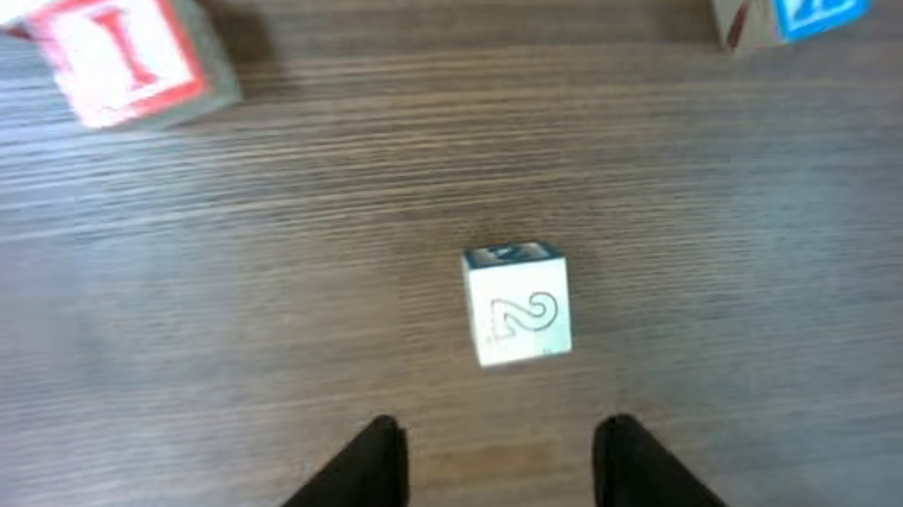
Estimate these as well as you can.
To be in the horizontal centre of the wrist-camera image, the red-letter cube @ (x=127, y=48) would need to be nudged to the right.
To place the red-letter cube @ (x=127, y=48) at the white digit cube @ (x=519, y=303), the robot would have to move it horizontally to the right in the image.
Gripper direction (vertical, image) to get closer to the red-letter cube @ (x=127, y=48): up.
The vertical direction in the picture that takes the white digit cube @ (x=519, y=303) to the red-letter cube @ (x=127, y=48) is up.
